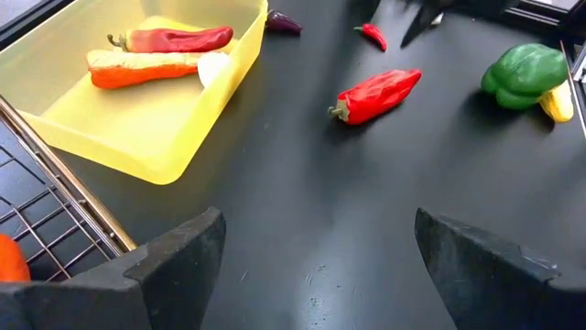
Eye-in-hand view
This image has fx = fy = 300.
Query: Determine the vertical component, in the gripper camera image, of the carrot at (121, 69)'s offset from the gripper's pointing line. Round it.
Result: Up by 5 centimeters
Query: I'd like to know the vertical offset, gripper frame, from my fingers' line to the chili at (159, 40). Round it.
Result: Up by 8 centimeters
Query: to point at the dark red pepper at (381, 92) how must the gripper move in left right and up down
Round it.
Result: Right by 9 centimeters and up by 2 centimeters
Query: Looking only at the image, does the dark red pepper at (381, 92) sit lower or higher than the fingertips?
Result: Higher
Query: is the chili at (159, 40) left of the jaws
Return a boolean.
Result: True
